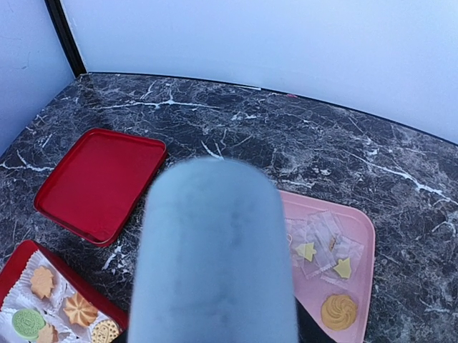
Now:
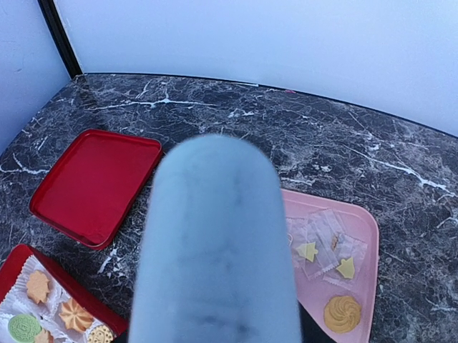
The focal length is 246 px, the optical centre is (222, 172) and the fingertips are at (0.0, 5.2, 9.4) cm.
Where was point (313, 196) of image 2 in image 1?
[313, 198]
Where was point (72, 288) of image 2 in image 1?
[78, 283]
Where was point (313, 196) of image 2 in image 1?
[312, 198]
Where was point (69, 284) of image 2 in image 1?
[74, 280]
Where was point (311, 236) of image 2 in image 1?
[310, 237]
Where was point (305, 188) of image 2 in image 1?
[305, 190]
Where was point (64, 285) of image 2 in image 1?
[70, 280]
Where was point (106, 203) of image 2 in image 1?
[111, 201]
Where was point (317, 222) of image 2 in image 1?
[316, 223]
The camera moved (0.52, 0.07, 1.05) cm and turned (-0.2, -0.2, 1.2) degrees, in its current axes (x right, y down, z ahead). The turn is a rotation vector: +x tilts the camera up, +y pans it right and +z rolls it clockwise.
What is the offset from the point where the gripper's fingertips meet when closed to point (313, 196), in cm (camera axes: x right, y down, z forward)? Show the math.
In image 1: (313, 198)
Lens distortion: small
With the camera's turn undone = (313, 198) rotated by (0.2, 0.2, -1.2) degrees = (314, 195)
Parallax in x = 314 - 313 = 1 px, too small to triangulate
Estimated depth: about 28.4 cm
Right of the camera: about 11.1 cm
Down from the camera: about 2.9 cm
From the fingertips = (right, down, depth) - fingertips = (11.1, 2.9, 28.4) - (0.0, 5.2, 9.4) = (11.1, -2.3, 19.0) cm
Would the fingertips close on that exact spot? no
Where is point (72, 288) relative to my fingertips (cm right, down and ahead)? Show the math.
In image 1: (78, 283)
Lens distortion: too large to triangulate
Estimated depth: about 19.9 cm
Right of the camera: about -15.3 cm
Down from the camera: about 11.9 cm
From the fingertips = (right, down, depth) - fingertips = (-15.3, 11.9, 19.9) - (0.0, 5.2, 9.4) = (-15.3, 6.7, 10.5) cm
Would the fingertips close on that exact spot? no
